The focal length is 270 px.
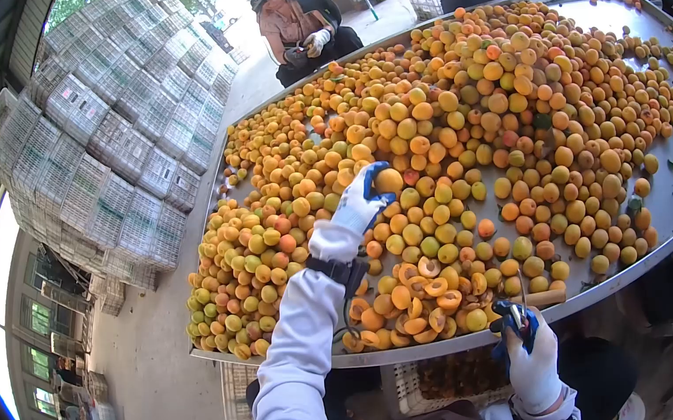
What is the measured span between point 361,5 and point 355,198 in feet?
8.100

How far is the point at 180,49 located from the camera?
210.4 cm

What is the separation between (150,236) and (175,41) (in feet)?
6.591

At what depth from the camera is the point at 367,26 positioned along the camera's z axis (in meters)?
1.920

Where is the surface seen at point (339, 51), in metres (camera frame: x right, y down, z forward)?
(-0.001, -0.740, 1.112)

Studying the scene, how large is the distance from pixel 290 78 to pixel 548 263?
1.197 meters

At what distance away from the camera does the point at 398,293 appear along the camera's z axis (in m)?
0.481

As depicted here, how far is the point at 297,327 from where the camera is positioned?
36.7 centimetres

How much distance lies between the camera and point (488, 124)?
49.7cm

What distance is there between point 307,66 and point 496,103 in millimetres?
880

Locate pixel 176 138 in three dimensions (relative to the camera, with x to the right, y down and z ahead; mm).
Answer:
(-1319, -556, 1864)

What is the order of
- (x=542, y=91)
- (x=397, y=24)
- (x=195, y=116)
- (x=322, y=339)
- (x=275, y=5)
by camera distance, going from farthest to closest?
(x=195, y=116) > (x=397, y=24) > (x=275, y=5) > (x=542, y=91) > (x=322, y=339)

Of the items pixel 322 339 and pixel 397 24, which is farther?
pixel 397 24

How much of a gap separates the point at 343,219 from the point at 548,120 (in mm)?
483

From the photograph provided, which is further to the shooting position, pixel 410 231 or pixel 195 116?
pixel 195 116

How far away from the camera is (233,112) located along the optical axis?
2363 mm

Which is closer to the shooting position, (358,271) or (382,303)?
(358,271)

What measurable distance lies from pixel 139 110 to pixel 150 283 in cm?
139.2

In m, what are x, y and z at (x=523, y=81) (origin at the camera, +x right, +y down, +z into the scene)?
(0.392, -0.272, 0.420)

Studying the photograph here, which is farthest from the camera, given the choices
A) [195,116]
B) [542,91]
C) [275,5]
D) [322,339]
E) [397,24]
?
[195,116]

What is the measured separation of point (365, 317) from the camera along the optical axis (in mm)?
505

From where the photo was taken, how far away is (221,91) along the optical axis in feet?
8.738

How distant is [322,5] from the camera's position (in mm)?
1015
